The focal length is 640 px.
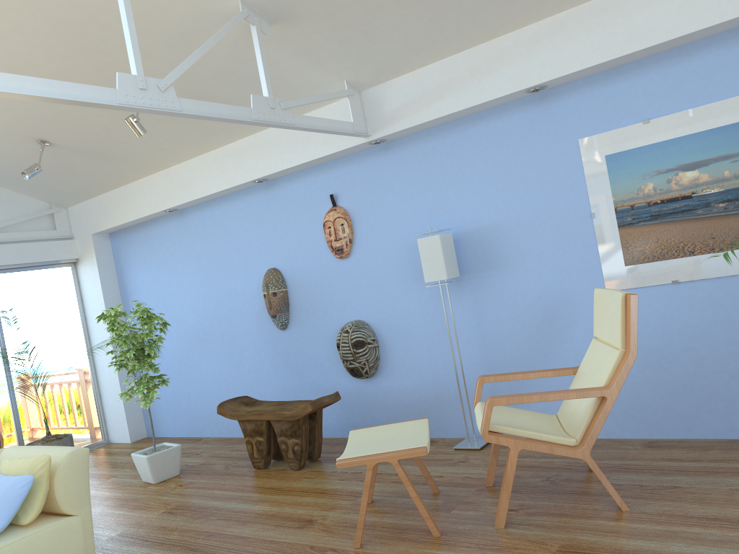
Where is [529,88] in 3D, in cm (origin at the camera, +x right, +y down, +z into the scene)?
(96, -113, 384)

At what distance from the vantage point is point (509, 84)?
3885 millimetres

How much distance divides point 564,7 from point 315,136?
1968 mm

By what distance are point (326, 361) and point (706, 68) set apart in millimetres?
3341

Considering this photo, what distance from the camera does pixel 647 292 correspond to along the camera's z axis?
3.75 metres

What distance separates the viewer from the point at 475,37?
12.8ft

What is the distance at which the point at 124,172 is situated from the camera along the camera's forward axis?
591 cm

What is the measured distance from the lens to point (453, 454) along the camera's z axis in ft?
13.9

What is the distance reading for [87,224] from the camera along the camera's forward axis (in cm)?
664

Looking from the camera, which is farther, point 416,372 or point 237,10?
point 416,372

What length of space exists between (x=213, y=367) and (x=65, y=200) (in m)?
2.42

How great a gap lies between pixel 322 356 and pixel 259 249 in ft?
3.58

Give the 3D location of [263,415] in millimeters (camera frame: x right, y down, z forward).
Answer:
(-772, 1007, 4639)

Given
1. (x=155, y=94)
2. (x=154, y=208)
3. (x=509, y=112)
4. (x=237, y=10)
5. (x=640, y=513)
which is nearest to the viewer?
(x=640, y=513)

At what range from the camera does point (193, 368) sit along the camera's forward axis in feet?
20.4

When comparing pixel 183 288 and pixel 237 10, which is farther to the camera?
pixel 183 288

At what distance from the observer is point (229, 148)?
210 inches

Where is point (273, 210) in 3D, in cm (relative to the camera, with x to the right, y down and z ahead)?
(-81, -56, 539)

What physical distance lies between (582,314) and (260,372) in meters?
2.92

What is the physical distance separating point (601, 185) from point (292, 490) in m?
2.70

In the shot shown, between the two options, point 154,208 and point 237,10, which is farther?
point 154,208

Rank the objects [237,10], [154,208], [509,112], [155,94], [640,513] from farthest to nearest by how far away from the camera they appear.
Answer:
[154,208] → [509,112] → [237,10] → [155,94] → [640,513]

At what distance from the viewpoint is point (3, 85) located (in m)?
2.50
